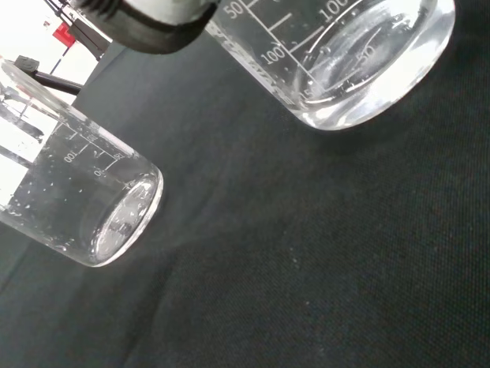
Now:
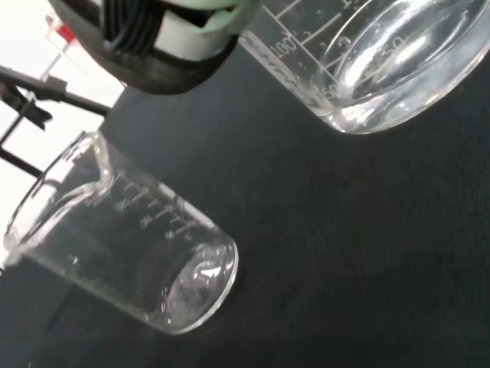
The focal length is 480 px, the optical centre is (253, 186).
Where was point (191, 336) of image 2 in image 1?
[112, 263]
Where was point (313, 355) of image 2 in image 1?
[211, 256]
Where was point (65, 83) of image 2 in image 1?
[37, 62]
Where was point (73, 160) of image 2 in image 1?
out of view
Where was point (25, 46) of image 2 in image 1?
[24, 50]
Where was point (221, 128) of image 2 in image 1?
[168, 76]
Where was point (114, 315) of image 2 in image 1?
[55, 263]
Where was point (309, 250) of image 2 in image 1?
[223, 164]
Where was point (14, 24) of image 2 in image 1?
[12, 28]
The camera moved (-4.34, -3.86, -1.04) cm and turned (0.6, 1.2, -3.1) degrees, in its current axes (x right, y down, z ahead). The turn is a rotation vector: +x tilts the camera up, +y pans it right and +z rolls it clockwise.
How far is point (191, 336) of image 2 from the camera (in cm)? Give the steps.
Same point in image 1: (112, 263)
Lens distortion: small
Without the rotation = (112, 263) rotated by (-0.6, -1.2, 3.1) degrees = (97, 261)
Parallax in x = 97 - 191 = -94 px
Pixels from centre = 97 - 253 = -156 px
Depth = (focal length · move right - pixels from centre · move ahead) / parallax = (480 · (-4.34) - (-156) · (-1.04)) / (-94) = (-2083.2 - 162.24) / (-94) = -2245.44 / (-94) = 23.9 cm
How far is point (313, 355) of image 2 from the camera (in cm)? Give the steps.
Same point in image 1: (211, 256)
Lens distortion: small
Without the rotation = (211, 256) rotated by (-0.6, -1.2, 3.1) degrees = (197, 259)
Parallax in x = 197 - 313 = -116 px
Pixels from centre = 197 - 253 = -56 px
Depth = (focal length · move right - pixels from centre · move ahead) / parallax = (480 · (-4.34) - (-56) · (-1.04)) / (-116) = (-2083.2 - 58.24) / (-116) = -2141.44 / (-116) = 18.5 cm
